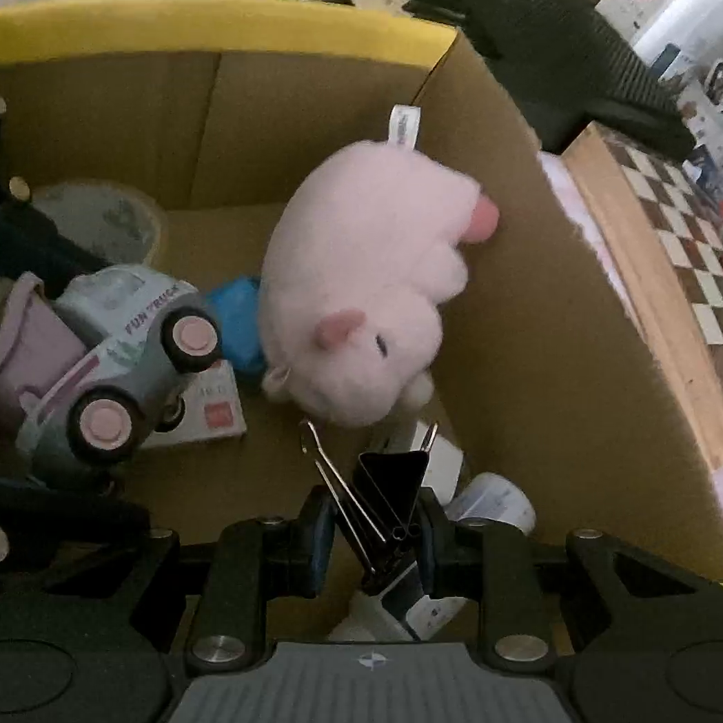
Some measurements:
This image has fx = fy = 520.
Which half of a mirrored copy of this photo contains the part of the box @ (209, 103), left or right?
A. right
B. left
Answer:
A
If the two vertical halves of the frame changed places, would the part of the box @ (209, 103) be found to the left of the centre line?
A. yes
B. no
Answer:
B
